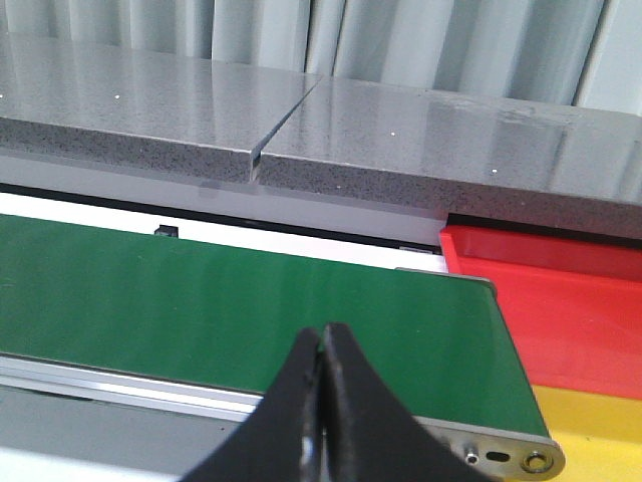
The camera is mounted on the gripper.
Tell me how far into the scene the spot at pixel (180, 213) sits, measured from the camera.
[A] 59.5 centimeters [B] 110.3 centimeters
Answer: A
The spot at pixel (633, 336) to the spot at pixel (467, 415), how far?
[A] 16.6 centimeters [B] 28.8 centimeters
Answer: B
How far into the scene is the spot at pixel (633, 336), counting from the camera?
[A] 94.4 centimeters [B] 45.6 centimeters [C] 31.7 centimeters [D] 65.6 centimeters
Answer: B
